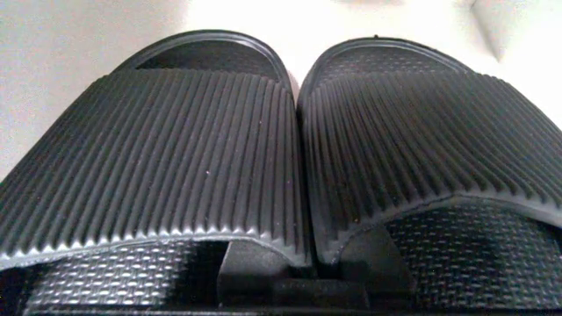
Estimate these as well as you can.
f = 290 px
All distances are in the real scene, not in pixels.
The straight-line distance between point (356, 24) and point (292, 21) is 48 mm.
The straight-line distance between point (285, 34) and point (428, 39) is 107 mm.
The straight-line distance between point (315, 29) and point (388, 16) is 59 mm.
The estimated depth of point (428, 39) from the camera is 216 mm.
The camera sees point (388, 16) at a depth of 222 mm.
The range from the camera to point (356, 24) is 220 mm.
In this image, the depth of point (315, 29) is roughly 218 mm.
The range from the camera to point (292, 21) is 220 mm.
